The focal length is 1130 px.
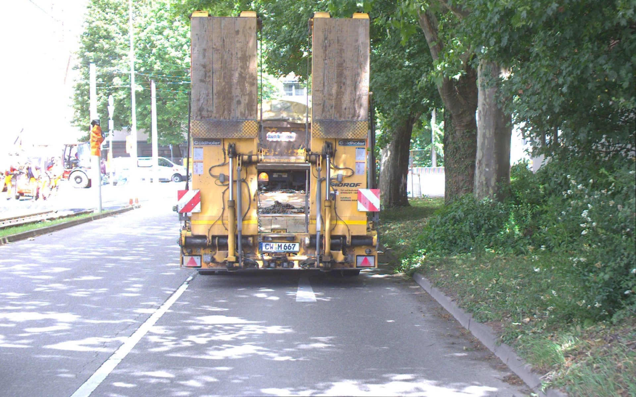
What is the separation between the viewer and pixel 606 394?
6.28 m

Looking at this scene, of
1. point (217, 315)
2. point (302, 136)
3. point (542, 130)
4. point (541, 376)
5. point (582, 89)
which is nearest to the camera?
point (541, 376)

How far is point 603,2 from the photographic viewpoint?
803 cm

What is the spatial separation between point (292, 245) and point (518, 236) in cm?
392

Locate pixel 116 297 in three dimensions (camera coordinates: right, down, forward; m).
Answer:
(-2.36, 1.21, 13.47)

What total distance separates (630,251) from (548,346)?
110 cm

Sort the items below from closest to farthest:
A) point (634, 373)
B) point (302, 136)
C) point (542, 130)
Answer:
point (634, 373) < point (542, 130) < point (302, 136)

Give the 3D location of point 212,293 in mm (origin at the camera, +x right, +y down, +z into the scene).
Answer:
(-1291, 1230, 14214)

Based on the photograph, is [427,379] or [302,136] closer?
[427,379]

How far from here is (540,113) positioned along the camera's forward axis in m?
9.86

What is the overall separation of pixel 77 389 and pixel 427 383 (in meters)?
2.47

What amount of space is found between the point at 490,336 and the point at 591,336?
5.41 feet

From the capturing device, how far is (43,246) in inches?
836

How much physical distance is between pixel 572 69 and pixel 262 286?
6759 mm

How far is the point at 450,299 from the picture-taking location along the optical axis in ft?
41.8

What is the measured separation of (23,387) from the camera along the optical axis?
7923 millimetres

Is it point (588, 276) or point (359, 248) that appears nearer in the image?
point (588, 276)

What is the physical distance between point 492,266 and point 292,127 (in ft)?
35.6

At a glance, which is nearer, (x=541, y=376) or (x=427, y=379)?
(x=541, y=376)

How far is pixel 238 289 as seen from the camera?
14582 mm

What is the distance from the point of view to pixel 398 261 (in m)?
17.9

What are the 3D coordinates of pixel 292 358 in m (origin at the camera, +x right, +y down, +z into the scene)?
(-0.19, 1.33, 9.26)

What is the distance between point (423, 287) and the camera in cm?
1465
